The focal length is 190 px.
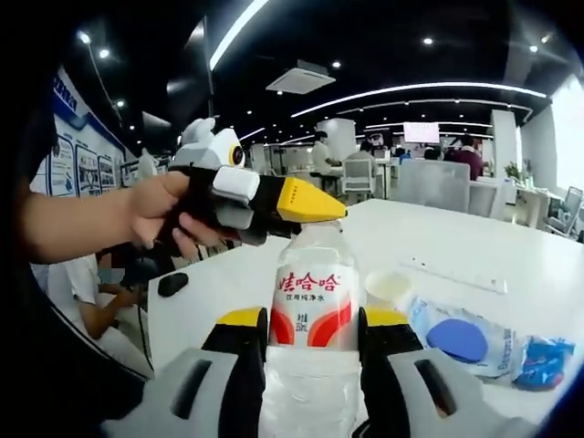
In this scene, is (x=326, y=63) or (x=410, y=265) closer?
(x=410, y=265)

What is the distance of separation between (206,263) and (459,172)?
128.4 centimetres

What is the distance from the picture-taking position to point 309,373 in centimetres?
6.9

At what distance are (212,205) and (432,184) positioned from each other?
1169 mm

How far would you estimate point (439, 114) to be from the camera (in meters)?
4.062

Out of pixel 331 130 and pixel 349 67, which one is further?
pixel 331 130

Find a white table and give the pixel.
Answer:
[511,265]

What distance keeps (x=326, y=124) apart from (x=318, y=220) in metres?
5.684

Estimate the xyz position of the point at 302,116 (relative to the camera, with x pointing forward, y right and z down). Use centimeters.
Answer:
(494.3, -14.7, -305.9)

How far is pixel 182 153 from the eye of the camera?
14.9cm

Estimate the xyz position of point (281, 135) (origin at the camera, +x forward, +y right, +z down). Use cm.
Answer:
(507.1, -74.4, -248.9)

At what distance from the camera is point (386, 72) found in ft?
8.376

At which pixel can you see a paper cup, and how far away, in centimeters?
[389,286], 26.7 centimeters

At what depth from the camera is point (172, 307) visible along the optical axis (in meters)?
0.333

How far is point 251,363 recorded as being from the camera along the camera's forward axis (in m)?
0.064

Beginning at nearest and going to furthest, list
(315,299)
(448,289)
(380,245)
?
(315,299) < (448,289) < (380,245)

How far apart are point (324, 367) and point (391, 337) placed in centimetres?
3.4

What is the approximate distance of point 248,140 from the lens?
5.037 metres

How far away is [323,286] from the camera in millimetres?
97
